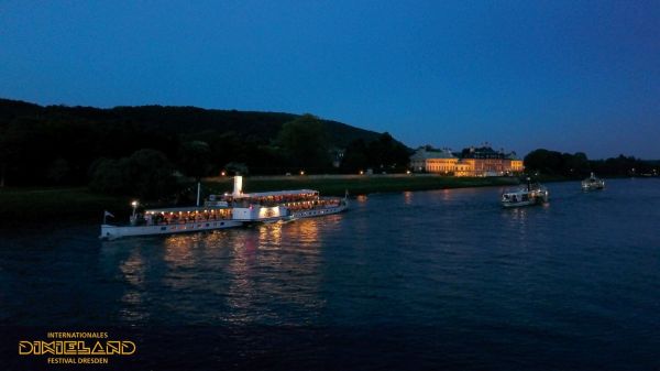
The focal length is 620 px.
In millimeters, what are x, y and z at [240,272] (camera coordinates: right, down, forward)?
(-5403, 5238, 37250)

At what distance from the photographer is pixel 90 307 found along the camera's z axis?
93.2 feet

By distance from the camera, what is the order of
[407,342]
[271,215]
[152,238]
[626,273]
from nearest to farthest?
[407,342]
[626,273]
[152,238]
[271,215]

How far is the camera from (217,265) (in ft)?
130

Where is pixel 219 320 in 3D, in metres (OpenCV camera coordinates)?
(-4.71, 5.76, 26.31)

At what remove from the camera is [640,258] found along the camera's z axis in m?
42.8

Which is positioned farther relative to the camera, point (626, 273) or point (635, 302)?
point (626, 273)

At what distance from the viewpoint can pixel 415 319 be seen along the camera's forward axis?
26578 mm

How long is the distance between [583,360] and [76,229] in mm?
49010

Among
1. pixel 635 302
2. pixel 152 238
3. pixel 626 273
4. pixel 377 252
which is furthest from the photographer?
pixel 152 238

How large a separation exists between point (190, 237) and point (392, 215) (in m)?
29.4

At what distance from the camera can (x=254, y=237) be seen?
55562 millimetres

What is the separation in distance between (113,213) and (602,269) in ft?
181

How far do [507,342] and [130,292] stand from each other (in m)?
18.9

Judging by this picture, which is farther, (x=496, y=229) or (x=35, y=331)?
(x=496, y=229)

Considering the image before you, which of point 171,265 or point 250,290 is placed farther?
point 171,265

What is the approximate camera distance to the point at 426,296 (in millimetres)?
30844

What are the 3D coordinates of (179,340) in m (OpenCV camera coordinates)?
(-5.71, 5.90, 23.52)

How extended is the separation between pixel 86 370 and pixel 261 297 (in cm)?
1067

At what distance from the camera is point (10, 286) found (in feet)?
106

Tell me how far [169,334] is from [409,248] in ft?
86.0

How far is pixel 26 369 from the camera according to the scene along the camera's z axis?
20562mm

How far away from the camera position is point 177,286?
33.0m
